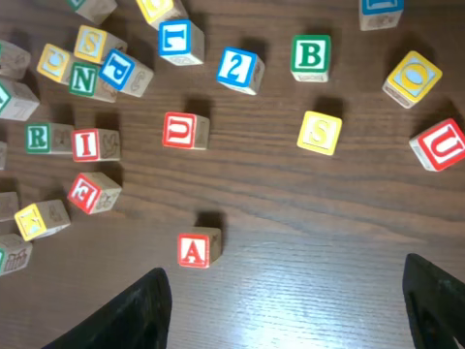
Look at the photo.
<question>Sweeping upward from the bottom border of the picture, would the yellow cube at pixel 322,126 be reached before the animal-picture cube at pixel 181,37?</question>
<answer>Yes</answer>
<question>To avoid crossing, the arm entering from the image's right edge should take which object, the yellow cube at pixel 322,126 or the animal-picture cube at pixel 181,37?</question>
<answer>The yellow cube</answer>
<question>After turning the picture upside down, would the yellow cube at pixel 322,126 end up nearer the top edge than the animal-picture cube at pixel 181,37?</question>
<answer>Yes</answer>
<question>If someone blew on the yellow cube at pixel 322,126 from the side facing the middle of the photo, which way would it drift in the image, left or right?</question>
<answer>Right</answer>
